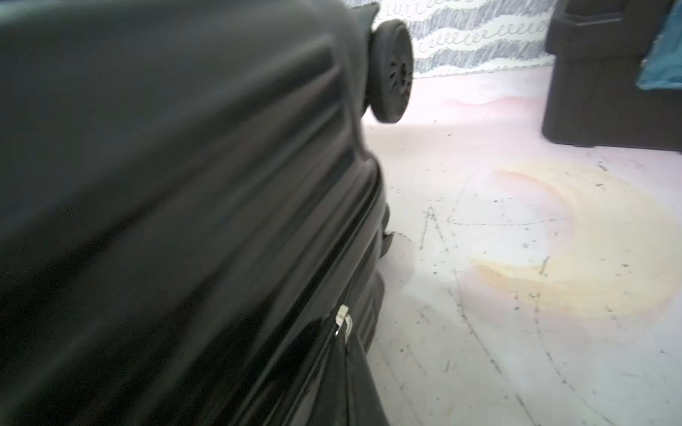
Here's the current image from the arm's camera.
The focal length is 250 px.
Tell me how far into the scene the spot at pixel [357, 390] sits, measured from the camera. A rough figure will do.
About 7 centimetres from the camera.
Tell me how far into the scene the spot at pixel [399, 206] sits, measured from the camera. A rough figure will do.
About 28 centimetres from the camera.
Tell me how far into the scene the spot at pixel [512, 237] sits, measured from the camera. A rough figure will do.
About 22 centimetres from the camera.
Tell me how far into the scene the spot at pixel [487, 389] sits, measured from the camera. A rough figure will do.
About 17 centimetres from the camera.
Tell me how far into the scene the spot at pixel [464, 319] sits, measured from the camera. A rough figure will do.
About 19 centimetres from the camera.
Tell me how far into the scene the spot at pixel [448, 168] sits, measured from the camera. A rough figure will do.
About 29 centimetres from the camera.
